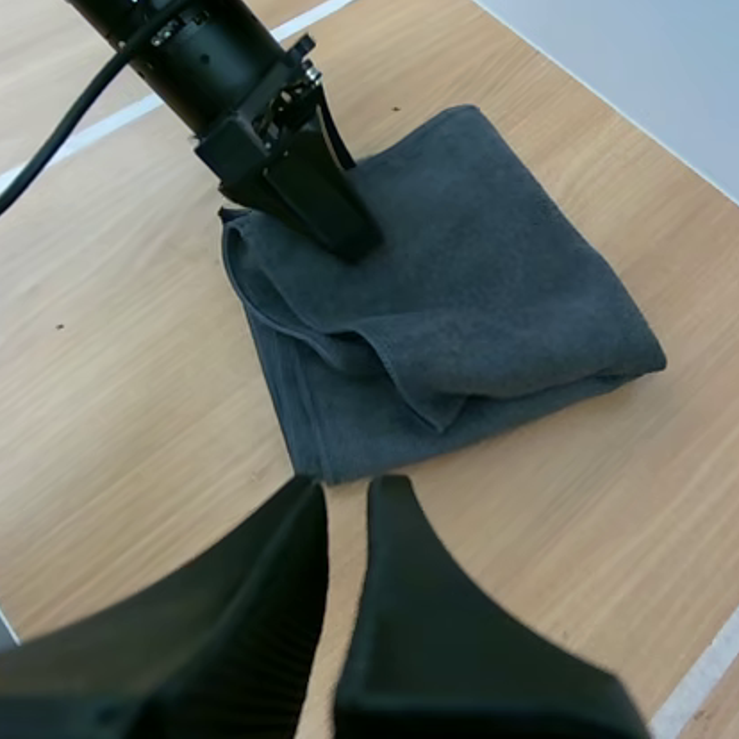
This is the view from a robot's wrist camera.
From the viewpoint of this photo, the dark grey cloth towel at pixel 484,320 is 34.6 cm away.
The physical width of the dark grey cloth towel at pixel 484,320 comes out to 17.8 cm.
